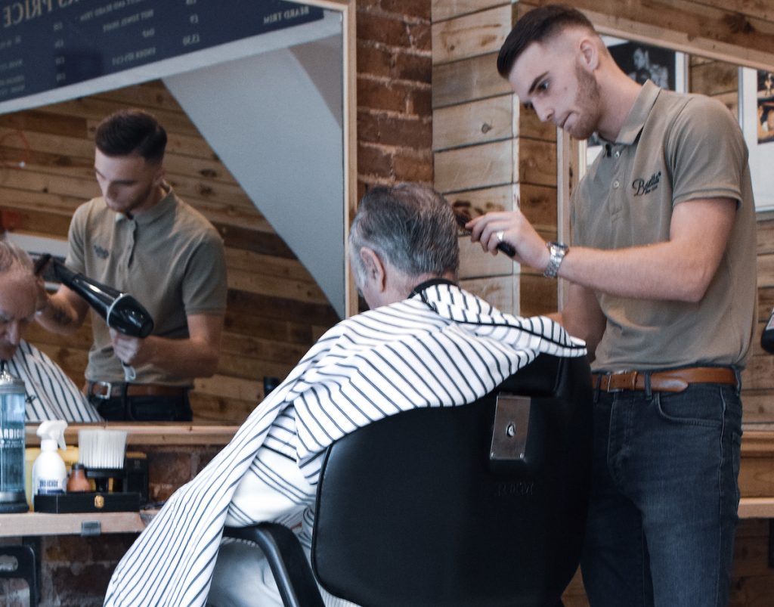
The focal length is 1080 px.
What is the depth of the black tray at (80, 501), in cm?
225.6
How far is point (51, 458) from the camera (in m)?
2.30
